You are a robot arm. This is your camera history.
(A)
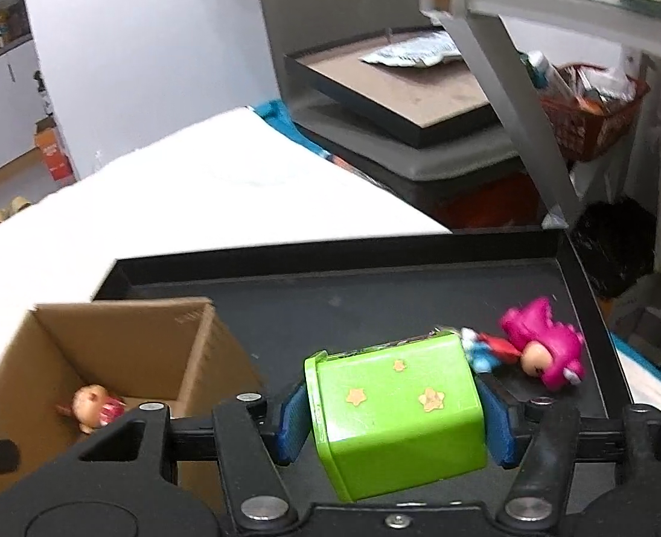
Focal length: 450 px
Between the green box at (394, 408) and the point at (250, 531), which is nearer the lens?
The point at (250, 531) is in front.

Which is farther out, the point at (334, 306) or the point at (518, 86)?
Farther: the point at (518, 86)

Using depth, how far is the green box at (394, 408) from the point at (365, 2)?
They're about 896 mm apart.

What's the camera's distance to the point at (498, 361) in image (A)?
About 257 mm.

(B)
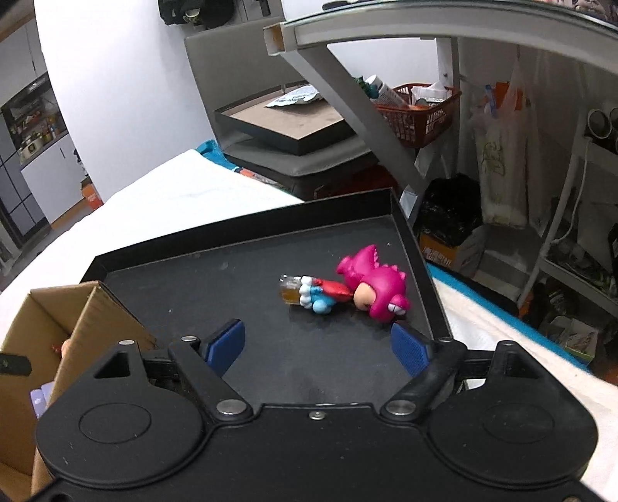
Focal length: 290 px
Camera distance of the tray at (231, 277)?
Estimated at 271 mm.

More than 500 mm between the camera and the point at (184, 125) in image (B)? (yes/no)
Yes.

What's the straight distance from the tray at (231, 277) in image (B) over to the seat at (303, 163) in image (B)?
Straight line: 280 mm.

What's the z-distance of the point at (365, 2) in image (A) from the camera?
The depth is 795 mm.

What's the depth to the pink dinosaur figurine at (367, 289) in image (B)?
Maybe 196 mm.

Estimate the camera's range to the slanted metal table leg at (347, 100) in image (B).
It's roughly 342 mm from the lens.

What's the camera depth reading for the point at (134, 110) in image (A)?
About 1387 mm from the camera.

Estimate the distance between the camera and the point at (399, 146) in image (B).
Looks like 457 mm.

